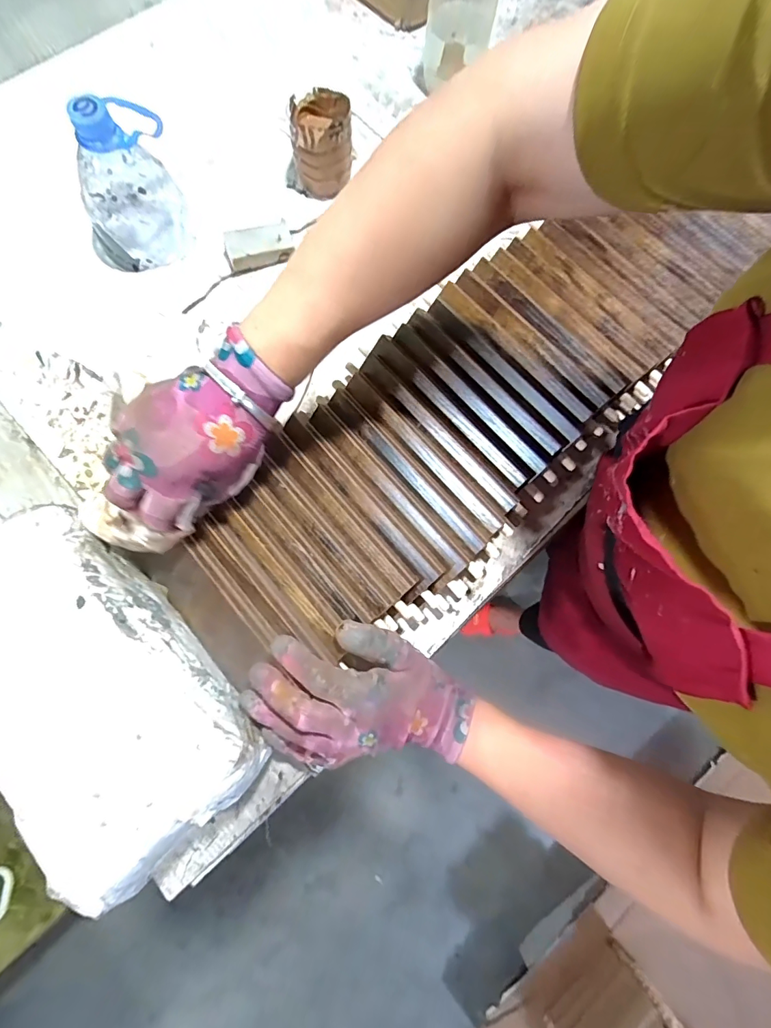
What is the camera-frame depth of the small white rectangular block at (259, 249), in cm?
45.8
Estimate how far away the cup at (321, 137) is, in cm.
47.1
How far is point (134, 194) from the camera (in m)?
0.376
